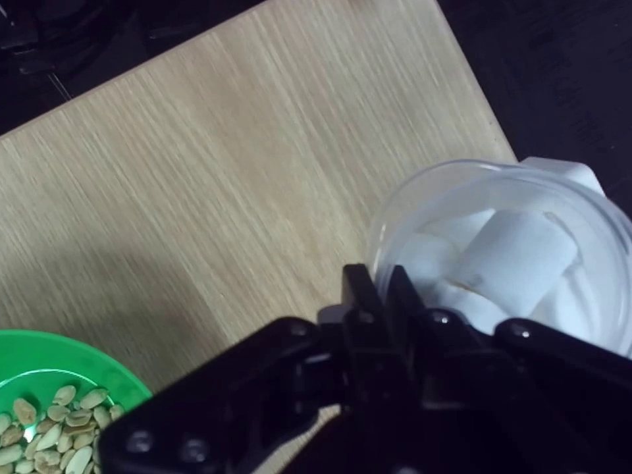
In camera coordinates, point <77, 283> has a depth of 27.6 centimeters.
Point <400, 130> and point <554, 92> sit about 111.0 centimeters from each other.
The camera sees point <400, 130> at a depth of 32.4 centimeters.
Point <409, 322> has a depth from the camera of 13.7 centimeters.
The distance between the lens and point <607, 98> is 128.7 centimeters.
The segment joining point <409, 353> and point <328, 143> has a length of 20.1 centimeters.
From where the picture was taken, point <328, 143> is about 31.2 centimeters away.
